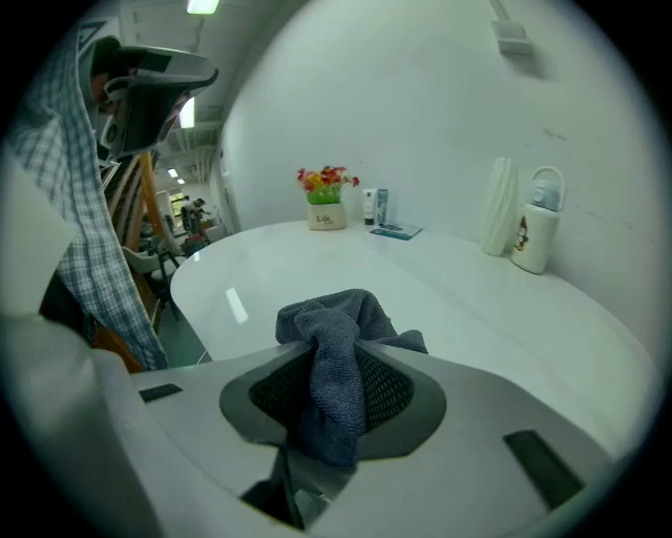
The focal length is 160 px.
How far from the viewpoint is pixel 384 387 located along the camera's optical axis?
0.218ft

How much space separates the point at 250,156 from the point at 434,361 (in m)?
1.841

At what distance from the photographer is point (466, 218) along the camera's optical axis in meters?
0.352

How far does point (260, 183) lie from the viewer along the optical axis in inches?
48.65

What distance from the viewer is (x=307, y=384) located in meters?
0.087

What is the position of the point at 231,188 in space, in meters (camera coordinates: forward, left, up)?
(2.143, 1.700, 1.245)

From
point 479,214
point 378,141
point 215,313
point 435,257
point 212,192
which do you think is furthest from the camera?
point 212,192

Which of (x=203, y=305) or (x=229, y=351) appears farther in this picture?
(x=203, y=305)

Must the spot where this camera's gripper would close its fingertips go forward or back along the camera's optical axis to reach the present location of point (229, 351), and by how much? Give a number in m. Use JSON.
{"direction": "forward", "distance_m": 0.023}

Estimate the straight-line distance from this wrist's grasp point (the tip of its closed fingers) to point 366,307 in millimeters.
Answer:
43

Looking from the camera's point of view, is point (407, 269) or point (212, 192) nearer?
point (407, 269)

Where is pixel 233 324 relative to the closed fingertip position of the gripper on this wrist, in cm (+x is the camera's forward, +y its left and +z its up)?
(5.5, 11.5, -1.6)

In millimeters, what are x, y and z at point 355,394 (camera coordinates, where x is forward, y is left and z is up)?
(79, -11, -76)

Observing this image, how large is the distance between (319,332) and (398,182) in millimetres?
523

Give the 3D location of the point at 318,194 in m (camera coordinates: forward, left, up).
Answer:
(0.441, 0.053, 0.207)

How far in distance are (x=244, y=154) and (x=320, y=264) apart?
1.880 metres

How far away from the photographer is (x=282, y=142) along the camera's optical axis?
81.6 centimetres

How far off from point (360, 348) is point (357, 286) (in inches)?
5.21

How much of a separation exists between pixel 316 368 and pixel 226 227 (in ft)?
14.785

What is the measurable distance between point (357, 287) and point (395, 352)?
0.138m

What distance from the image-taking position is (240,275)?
0.860 ft

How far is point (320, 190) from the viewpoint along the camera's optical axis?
0.426 m

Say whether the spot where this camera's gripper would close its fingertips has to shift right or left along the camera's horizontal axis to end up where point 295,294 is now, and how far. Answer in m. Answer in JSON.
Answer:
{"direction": "left", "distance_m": 0.049}

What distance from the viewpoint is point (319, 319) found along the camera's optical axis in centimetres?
10.4

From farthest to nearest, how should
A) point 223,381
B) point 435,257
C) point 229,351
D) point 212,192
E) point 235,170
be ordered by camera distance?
1. point 212,192
2. point 235,170
3. point 435,257
4. point 229,351
5. point 223,381

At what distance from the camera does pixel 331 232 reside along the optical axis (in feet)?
1.494

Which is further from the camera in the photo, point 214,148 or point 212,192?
point 212,192
